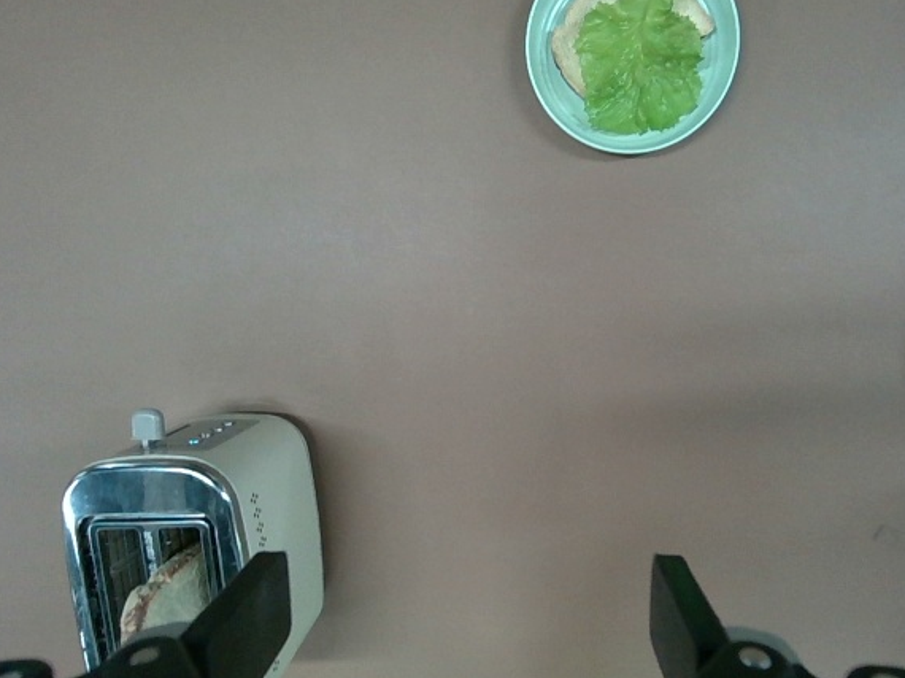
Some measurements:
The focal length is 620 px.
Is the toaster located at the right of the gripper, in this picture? no
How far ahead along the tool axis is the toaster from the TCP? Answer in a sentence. The remaining forward travel before the fingers are even with the toaster is 0.329 m.
